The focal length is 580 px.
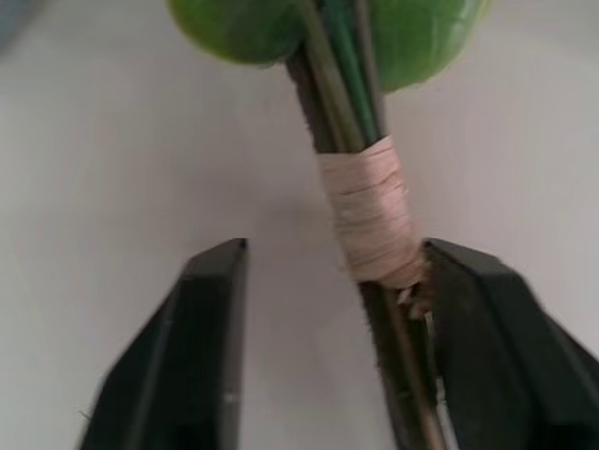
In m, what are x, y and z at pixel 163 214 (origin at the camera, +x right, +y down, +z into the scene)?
(-0.024, -0.002, 0.100)

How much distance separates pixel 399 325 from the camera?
0.315 ft

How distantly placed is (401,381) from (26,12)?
0.09 metres

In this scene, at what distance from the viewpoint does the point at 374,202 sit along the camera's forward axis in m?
0.09

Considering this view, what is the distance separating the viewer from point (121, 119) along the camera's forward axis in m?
0.10

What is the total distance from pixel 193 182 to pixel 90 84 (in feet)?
0.08

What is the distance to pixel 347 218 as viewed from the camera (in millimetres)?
94

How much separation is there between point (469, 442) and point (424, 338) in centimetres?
1.9

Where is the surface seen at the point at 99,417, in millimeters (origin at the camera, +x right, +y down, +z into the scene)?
(-24, 23, 66)

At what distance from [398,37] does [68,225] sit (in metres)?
0.07

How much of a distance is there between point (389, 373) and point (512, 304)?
2.8 centimetres

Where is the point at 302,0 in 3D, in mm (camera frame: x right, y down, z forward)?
(0, -33, 84)

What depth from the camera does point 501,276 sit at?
0.268 feet

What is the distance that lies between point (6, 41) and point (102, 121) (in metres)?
0.02

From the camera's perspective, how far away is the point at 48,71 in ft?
0.33

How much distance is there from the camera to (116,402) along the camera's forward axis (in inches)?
2.68

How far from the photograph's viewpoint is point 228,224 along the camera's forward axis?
99 millimetres

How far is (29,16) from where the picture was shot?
10.0 cm
